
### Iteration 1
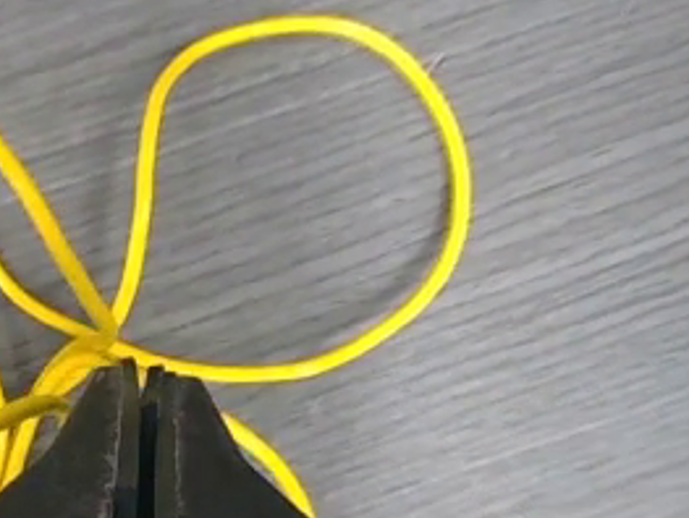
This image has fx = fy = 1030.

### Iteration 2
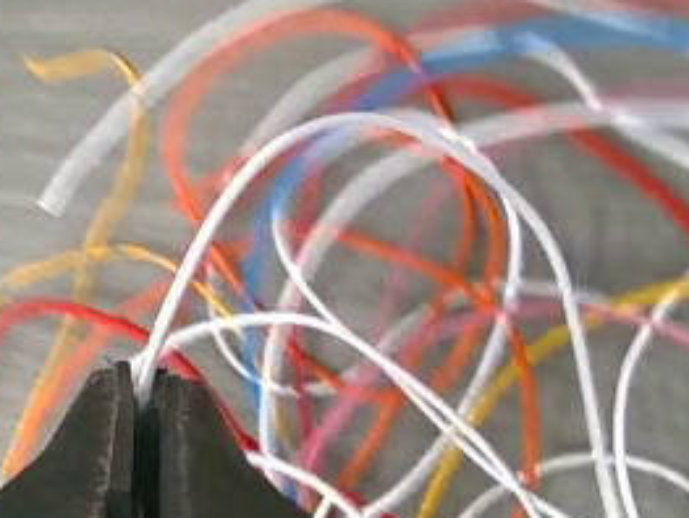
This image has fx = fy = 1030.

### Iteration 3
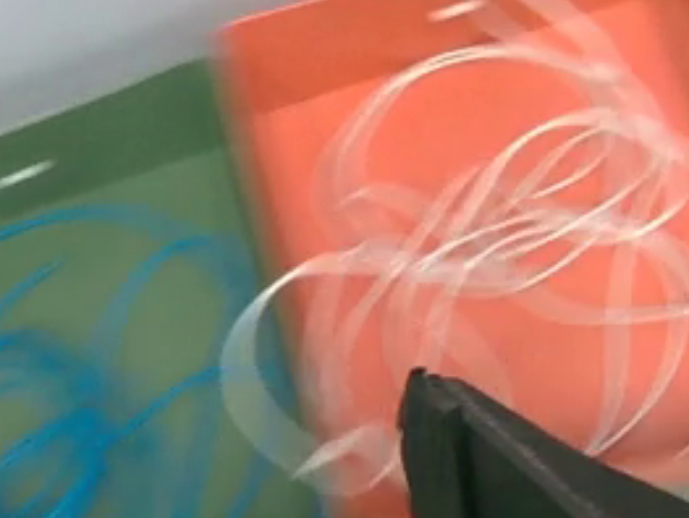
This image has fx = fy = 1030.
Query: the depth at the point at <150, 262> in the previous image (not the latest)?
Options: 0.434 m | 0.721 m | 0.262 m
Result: 0.262 m
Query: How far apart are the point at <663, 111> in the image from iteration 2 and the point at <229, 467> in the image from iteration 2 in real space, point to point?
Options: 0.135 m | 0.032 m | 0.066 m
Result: 0.135 m
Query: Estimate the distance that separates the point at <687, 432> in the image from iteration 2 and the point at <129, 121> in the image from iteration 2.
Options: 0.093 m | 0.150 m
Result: 0.150 m
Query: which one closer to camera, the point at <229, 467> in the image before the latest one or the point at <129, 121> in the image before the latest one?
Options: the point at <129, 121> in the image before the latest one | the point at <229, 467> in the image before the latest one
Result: the point at <229, 467> in the image before the latest one
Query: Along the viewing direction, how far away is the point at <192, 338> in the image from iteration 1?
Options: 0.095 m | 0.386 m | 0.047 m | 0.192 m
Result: 0.192 m
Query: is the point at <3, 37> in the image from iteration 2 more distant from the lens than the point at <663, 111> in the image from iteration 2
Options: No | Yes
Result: Yes
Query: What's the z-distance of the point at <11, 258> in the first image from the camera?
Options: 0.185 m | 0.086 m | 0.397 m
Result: 0.185 m
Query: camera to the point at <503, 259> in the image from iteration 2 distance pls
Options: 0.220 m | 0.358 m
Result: 0.220 m
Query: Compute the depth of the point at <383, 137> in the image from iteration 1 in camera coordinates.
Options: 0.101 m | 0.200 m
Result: 0.200 m
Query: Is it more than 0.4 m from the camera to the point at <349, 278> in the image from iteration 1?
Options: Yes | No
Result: No
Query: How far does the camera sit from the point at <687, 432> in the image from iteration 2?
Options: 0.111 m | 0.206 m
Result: 0.206 m
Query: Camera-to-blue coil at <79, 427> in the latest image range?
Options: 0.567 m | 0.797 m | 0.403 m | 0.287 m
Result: 0.403 m
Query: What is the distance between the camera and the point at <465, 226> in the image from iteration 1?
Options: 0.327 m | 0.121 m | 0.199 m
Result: 0.199 m
